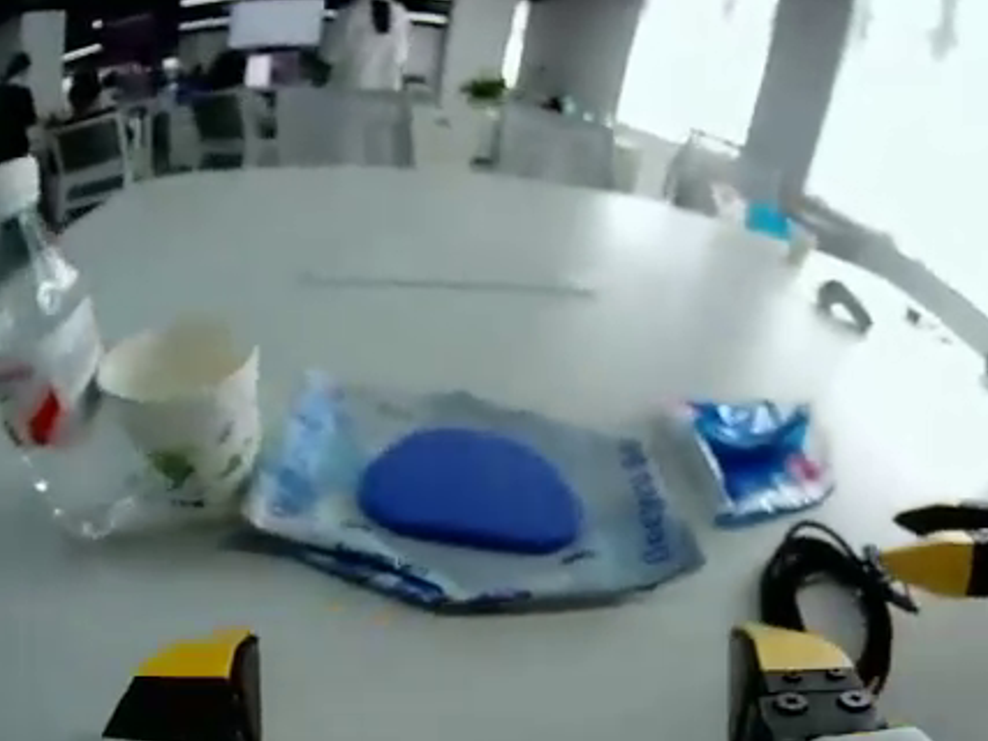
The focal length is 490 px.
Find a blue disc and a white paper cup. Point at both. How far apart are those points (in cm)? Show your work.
Blue disc: pixel (468, 487), depth ~ 24.3 cm
White paper cup: pixel (181, 380), depth ~ 19.5 cm
Offset across the image ~ 14.1 cm
Depth offset = 24.3 - 19.5 = 4.8 cm
Distance = sqrt(offset across the image**2 + depth offset**2) = sqrt(14.1**2 + 4.8**2) = 14.9 cm
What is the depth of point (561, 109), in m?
2.838
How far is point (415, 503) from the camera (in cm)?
23.1
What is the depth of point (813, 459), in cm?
31.6
